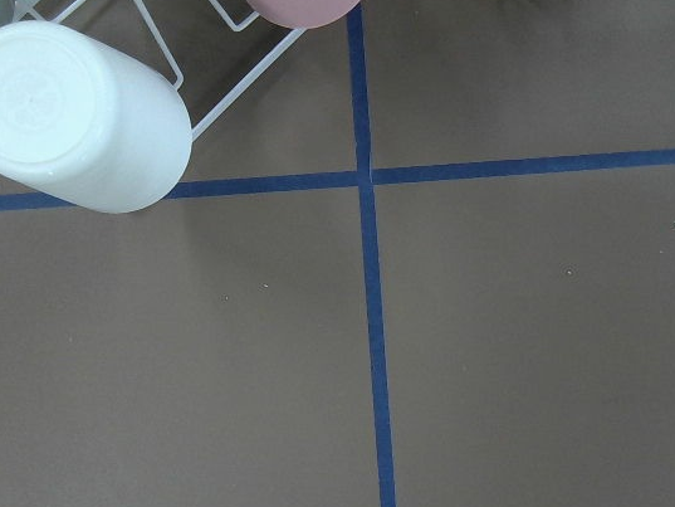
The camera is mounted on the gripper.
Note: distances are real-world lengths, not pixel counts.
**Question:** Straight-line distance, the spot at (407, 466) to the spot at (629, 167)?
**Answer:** Approximately 9.3 inches

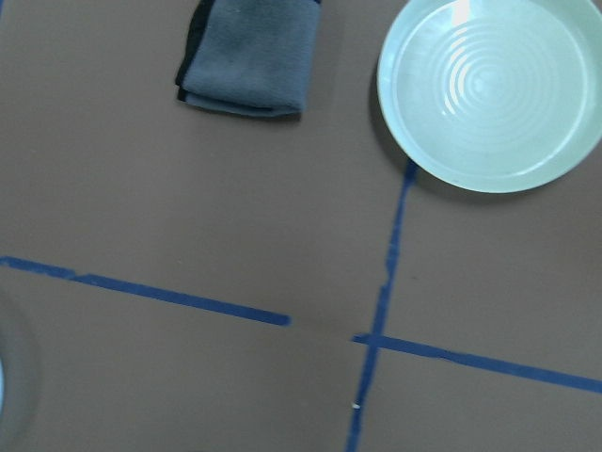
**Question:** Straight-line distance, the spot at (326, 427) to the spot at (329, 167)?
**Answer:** Approximately 8.6 inches

